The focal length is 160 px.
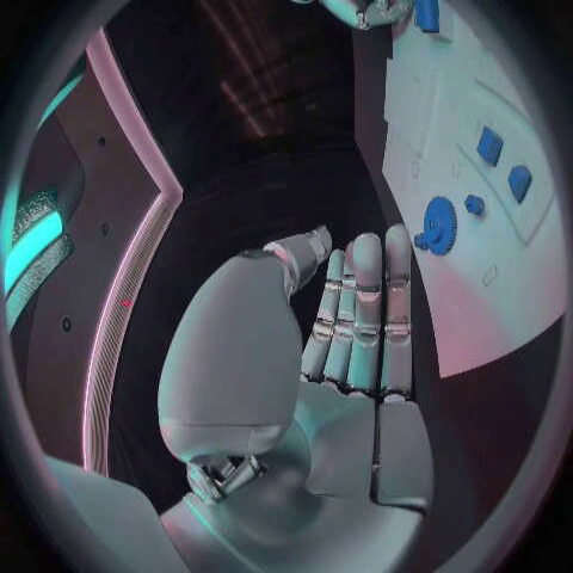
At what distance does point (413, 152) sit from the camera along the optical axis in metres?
0.180

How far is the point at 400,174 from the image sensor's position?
24.5 centimetres

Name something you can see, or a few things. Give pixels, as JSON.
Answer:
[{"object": "gear", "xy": [437, 225]}]

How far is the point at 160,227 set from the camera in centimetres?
123.9

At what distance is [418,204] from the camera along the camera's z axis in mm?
199

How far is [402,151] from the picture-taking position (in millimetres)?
214

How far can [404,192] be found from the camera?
9.60 inches

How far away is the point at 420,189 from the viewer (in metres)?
0.183
